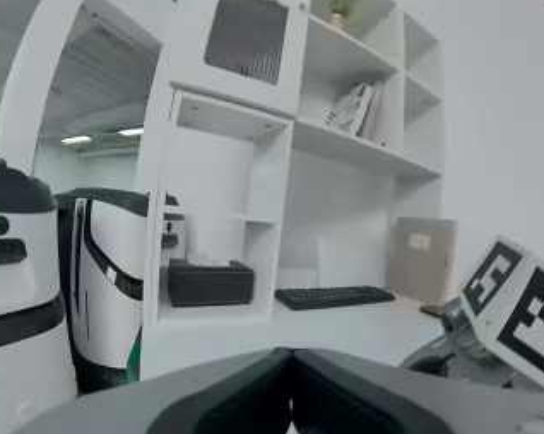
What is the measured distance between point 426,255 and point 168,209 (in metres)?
0.882

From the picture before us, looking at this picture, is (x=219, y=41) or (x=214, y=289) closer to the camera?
(x=219, y=41)

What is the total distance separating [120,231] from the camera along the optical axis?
3.504 feet

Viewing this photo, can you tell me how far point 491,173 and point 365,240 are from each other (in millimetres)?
581

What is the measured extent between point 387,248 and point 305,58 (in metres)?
0.840

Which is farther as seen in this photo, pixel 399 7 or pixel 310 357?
pixel 399 7

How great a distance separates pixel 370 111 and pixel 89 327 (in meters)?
1.502

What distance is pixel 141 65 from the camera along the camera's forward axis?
2522 millimetres

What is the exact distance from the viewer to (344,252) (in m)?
0.976

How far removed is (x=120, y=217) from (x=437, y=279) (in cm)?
131.9

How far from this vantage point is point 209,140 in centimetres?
139.5

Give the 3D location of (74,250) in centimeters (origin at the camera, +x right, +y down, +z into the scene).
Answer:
(-95.0, 15.4, 107.5)

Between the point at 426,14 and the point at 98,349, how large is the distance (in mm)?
2258

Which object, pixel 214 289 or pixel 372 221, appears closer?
pixel 214 289

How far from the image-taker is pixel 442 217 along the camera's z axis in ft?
2.928

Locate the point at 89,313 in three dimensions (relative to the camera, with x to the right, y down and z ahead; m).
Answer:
(-0.854, 0.444, 1.030)

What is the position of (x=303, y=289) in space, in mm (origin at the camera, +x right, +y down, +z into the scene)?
(105, 244, 839)

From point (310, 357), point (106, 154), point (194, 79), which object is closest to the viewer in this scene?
point (310, 357)

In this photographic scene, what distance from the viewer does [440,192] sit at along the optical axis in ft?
2.972

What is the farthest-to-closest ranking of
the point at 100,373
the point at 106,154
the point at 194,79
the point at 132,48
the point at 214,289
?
1. the point at 106,154
2. the point at 132,48
3. the point at 100,373
4. the point at 214,289
5. the point at 194,79

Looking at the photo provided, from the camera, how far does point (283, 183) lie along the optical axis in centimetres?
61.7

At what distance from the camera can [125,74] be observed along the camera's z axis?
8.839 ft

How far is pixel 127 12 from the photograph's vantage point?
148.0cm
